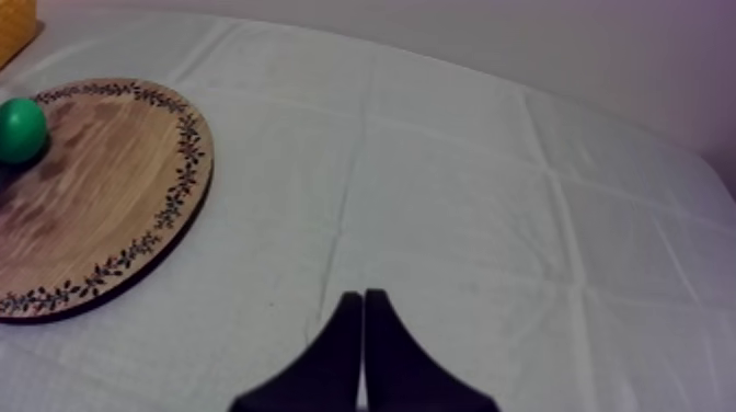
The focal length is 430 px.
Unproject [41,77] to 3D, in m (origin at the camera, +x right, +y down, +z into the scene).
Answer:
(-0.425, -0.164, 0.391)

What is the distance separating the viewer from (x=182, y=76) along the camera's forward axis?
1.471ft

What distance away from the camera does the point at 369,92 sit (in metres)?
0.500

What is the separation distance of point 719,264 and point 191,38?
78.4cm

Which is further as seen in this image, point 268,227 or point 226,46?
point 226,46

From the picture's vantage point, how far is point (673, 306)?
1.212 ft

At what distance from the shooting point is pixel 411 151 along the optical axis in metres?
0.439

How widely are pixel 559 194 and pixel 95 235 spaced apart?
0.455 m

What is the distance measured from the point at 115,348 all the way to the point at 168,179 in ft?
0.504

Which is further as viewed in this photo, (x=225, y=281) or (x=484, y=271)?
(x=484, y=271)

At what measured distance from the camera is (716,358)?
1.087 ft

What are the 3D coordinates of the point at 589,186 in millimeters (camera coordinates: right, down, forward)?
(256, -26, 475)

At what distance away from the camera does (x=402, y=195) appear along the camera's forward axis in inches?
15.35

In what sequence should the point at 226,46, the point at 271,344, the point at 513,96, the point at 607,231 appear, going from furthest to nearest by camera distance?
the point at 513,96
the point at 226,46
the point at 607,231
the point at 271,344

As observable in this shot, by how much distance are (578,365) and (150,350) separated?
1.044 feet

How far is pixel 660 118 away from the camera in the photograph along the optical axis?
62.1cm

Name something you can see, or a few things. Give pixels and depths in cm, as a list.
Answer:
- grey-white cloth [494,197]: 41.8 cm

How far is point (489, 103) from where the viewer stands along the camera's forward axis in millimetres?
548
